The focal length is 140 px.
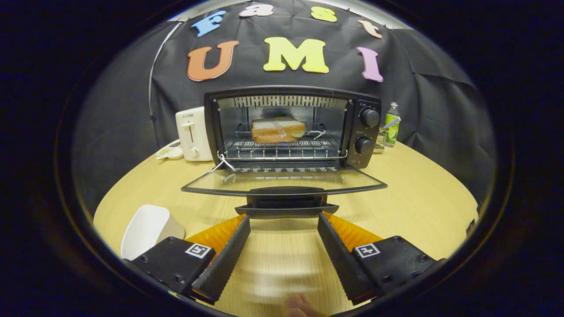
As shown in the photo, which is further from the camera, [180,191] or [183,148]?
[183,148]

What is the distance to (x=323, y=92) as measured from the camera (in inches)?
8.27

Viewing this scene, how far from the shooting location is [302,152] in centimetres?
29.2

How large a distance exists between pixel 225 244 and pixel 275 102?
0.870 feet

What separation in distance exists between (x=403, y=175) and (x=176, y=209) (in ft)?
1.66

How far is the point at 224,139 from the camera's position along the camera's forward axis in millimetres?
254

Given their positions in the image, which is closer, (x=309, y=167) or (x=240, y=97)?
(x=240, y=97)

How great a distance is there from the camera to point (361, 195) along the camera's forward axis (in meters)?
0.23

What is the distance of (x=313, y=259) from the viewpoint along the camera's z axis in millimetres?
122

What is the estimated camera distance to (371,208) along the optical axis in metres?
0.20

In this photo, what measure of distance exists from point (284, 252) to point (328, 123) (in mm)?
344

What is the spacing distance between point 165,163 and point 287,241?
43.0 centimetres

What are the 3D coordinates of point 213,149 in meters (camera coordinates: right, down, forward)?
(-0.134, -0.032, 0.245)

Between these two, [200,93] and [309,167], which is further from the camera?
[200,93]

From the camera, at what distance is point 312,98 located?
0.23 m

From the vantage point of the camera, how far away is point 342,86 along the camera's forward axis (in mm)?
618

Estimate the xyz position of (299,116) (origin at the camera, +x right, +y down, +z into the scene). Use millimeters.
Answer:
(47, -181, 451)
